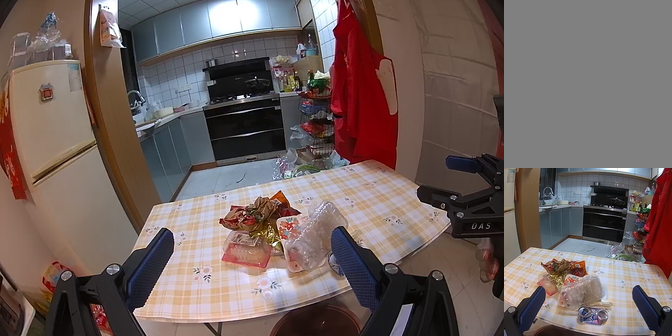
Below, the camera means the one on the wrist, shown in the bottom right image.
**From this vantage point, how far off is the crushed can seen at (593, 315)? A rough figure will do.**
Approx. 40 centimetres

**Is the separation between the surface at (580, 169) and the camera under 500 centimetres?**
Yes

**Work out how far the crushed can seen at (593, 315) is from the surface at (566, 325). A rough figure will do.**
Approx. 12 centimetres

